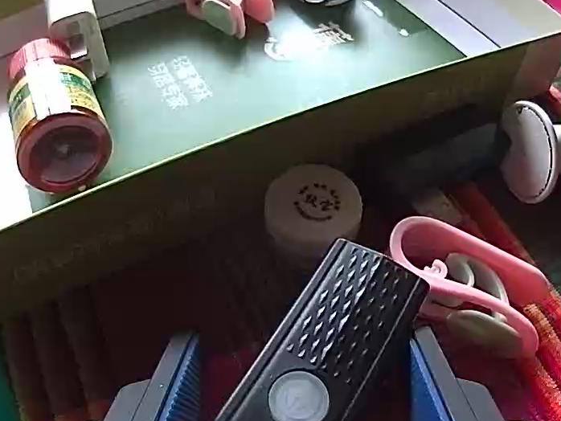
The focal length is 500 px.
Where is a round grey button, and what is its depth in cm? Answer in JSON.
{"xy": [300, 396], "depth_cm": 10.0}
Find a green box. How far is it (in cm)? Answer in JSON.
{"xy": [206, 113], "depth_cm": 17.7}
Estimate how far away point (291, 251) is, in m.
0.132
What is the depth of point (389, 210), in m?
0.151
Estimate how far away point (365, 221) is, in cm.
15.4
